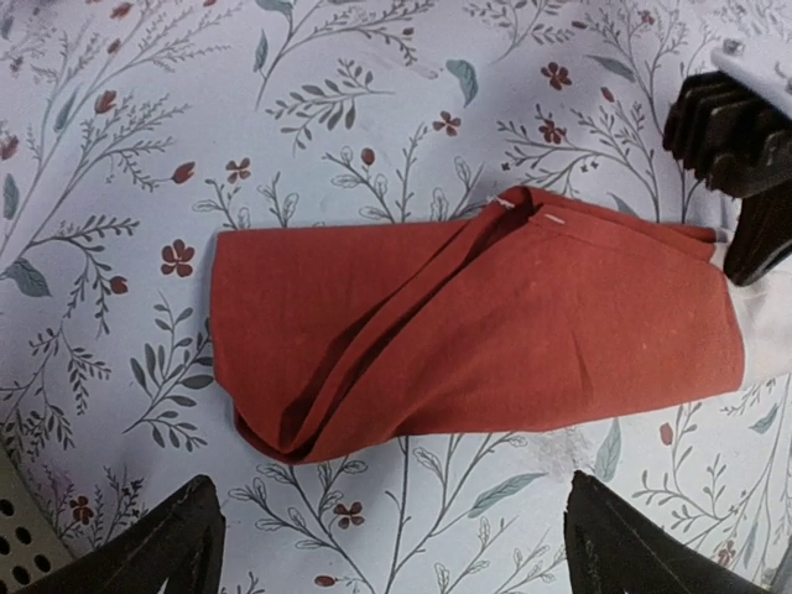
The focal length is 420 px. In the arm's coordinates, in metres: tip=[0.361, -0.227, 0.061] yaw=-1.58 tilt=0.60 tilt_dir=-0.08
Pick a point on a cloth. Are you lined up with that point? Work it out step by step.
Cloth: pixel (512, 318)
Where the gripper would land if lowered vertically: (386, 451)
Offset right in the picture ≈ 0.045 m
Offset up in the picture ≈ 0.049 m
Picture right, in the arm's axes = (cos(yaw), sin(yaw)) = (cos(-1.58), sin(-1.58)) = (-0.009, -1.000)
Picture up, in the arm's axes = (-sin(yaw), cos(yaw)) = (1.000, -0.009)
Move = offset right · picture right + offset up · picture up = 0.045 · (-0.009, -1.000) + 0.049 · (1.000, -0.009) = (0.049, -0.045) m
Target = tip + move = (0.361, -0.227) + (0.049, -0.045) = (0.410, -0.272) m
Distance to move = √(0.049² + (-0.045)²) = 0.067 m
Lined up (within 0.02 m)? 0.067 ≥ 0.02, so no
